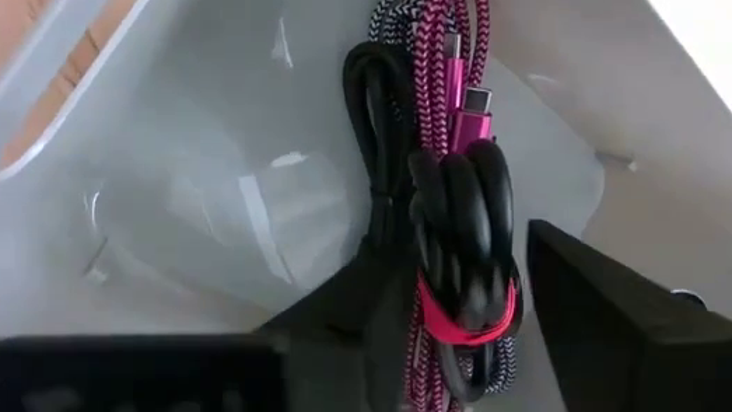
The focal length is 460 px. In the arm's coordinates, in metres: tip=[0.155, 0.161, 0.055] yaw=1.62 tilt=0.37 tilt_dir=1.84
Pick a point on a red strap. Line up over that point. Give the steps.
Red strap: at (447, 332)
Spot straight below the gripper: (475, 237)
Offset right in the image ≈ -0.009 m
Offset up in the image ≈ -0.022 m
Image right, in the arm's axes = (cos(yaw), sin(yaw)) = (cos(1.62), sin(1.62)) = (-0.049, 0.999)
Image up, in the arm's axes = (-sin(yaw), cos(yaw)) = (-0.999, -0.049)
Move = offset right · image right + offset up · image up = -0.009 · (-0.049, 0.999) + (-0.022) · (-0.999, -0.049) = (0.022, -0.008) m
New position = tip + move = (0.155, 0.161) + (0.022, -0.008) = (0.177, 0.153) m
Length of the move = √(0.022² + (-0.008)²) = 0.023 m
Lined up to begin with (within 0.02 m)? 0.023 ≥ 0.02, so no
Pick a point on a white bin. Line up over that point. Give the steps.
White bin: at (174, 216)
Spot straight below the gripper: (475, 237)
Offset right in the image ≈ -0.077 m
Offset up in the image ≈ -0.011 m (as if seen from straight overhead; perspective puts the point's pixel above the landing spot)
Image right, in the arm's axes = (cos(yaw), sin(yaw)) = (cos(1.62), sin(1.62)) = (-0.049, 0.999)
Image up, in the arm's axes = (-sin(yaw), cos(yaw)) = (-0.999, -0.049)
Move = offset right · image right + offset up · image up = -0.077 · (-0.049, 0.999) + (-0.011) · (-0.999, -0.049) = (0.015, -0.076) m
New position = tip + move = (0.155, 0.161) + (0.015, -0.076) = (0.170, 0.085) m
Length of the move = √(0.015² + (-0.076)²) = 0.077 m
Lined up to begin with (within 0.02 m)? 0.077 ≥ 0.02, so no
